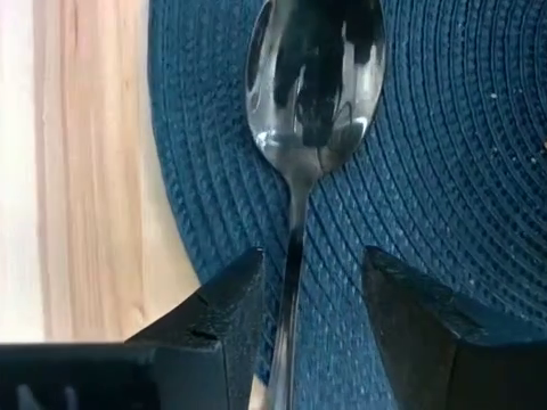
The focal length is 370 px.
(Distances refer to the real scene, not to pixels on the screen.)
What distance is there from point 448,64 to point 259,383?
0.420ft

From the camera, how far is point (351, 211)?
125 millimetres

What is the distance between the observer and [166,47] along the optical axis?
127 millimetres

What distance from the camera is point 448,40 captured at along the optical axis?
12.8 centimetres

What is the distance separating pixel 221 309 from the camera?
6.9 cm

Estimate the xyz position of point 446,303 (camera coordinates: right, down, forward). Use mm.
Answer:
(33, 19, 69)

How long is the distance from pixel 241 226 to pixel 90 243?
0.166ft

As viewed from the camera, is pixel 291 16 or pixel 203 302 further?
pixel 291 16

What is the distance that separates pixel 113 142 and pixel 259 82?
54mm

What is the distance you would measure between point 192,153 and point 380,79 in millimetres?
66

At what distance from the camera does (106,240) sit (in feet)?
0.416

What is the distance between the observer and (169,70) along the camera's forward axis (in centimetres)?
12.7

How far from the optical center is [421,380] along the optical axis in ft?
0.230

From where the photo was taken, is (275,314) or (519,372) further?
(275,314)

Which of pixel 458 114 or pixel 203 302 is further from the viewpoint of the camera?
pixel 458 114

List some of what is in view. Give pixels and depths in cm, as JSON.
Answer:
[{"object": "metal spoon", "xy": [315, 79], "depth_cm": 11.4}]

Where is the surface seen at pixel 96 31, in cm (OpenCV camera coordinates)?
(-6.1, -6.0, 12.9)

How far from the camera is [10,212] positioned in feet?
0.411
